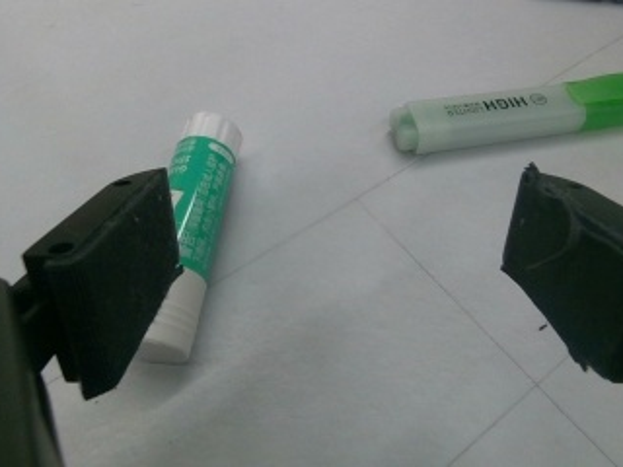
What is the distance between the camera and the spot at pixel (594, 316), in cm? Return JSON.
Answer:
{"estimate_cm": 7.2}
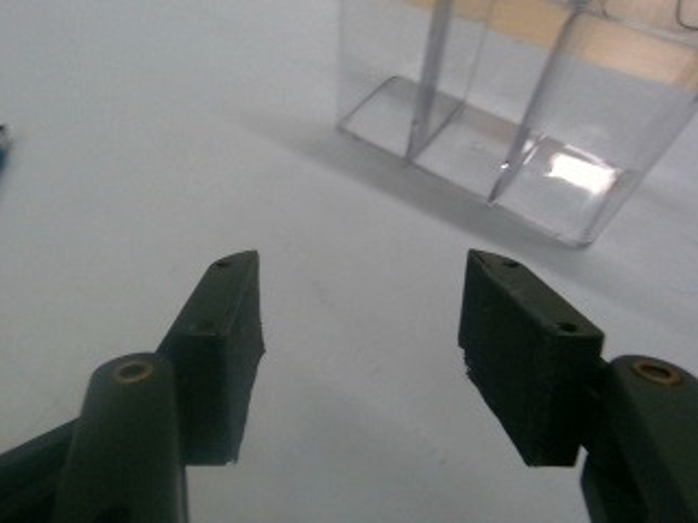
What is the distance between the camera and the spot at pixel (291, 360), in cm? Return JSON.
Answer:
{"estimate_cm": 16.6}
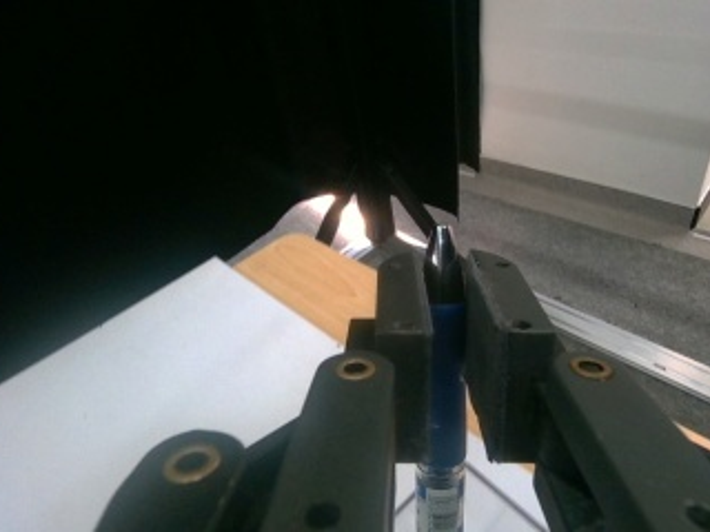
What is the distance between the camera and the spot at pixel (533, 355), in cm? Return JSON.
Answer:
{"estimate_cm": 7.1}
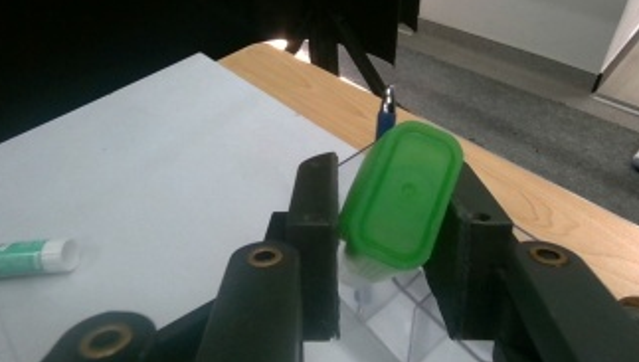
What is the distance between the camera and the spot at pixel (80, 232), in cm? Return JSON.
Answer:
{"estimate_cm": 36.6}
